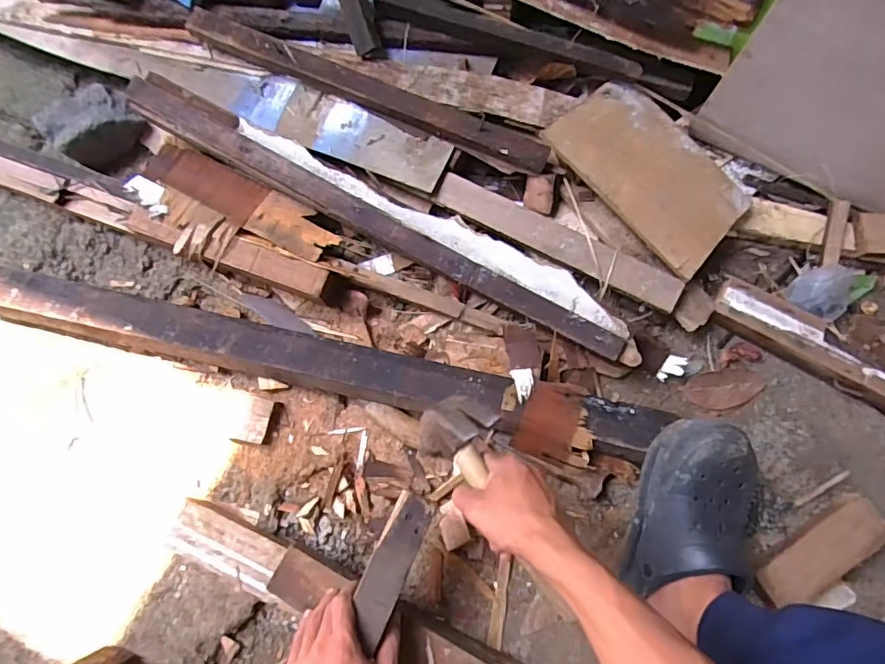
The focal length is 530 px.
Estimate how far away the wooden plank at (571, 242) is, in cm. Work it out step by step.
Endpoints: (440, 186), (679, 298)
Physical size ≈ 35.4 cm
Size in pixels = sqrt((679 - 440)^2 + (298 - 186)^2) = 264 px
Distance = focal length * physical size / size in pixels = 530 * 35.4 / 264 = 71.1 cm
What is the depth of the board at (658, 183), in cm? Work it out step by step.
Endpoints: (579, 102), (719, 242)
Physical size ≈ 26.7 cm
Size in pixels = sqrt((719 - 579)^2 + (242 - 102)^2) = 198 px
Distance = focal length * physical size / size in pixels = 530 * 26.7 / 198 = 71.5 cm
